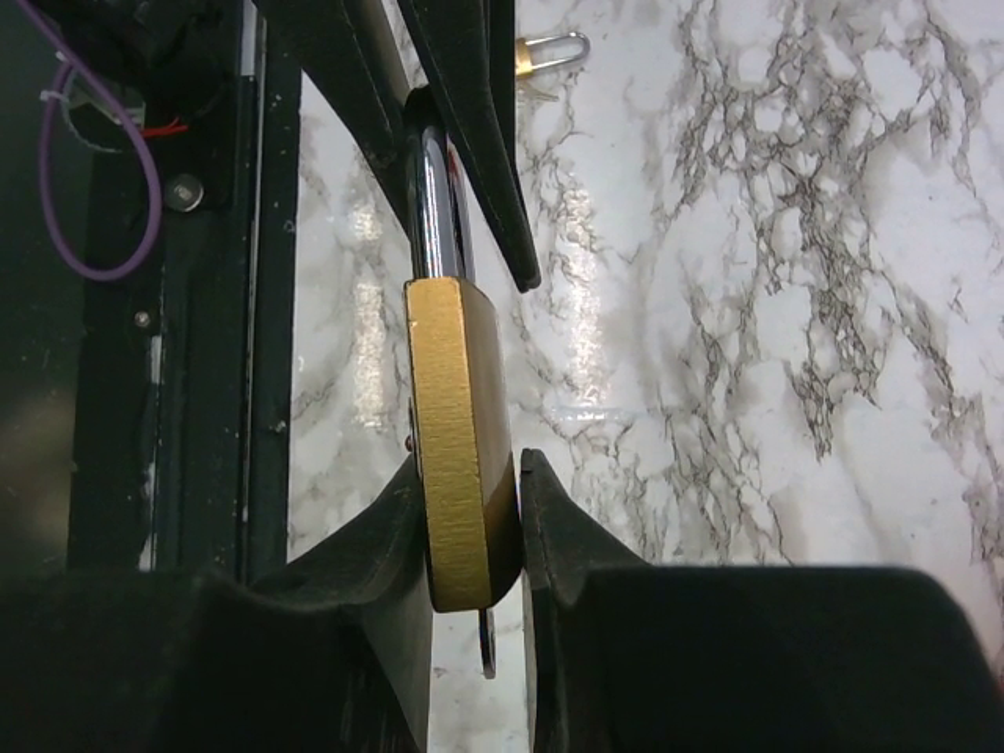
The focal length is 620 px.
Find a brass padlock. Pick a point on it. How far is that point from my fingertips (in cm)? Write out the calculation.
Where the fingertips would meet: at (480, 461), depth ≈ 14.9 cm
Brass padlock: at (461, 446), depth ≈ 9.5 cm
Ahead = object depth − fingertip depth = 9.5 − 14.9 = -5.4 cm
Right of the fingertips ≈ -0.1 cm
Down from the fingertips ≈ -0.9 cm
Distance = √(ahead² + right² + down²) = √((-5.4)² + (-0.1)² + (-0.9)²) = 5.5 cm
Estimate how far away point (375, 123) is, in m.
0.105
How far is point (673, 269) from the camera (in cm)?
45.0
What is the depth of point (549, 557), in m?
0.083
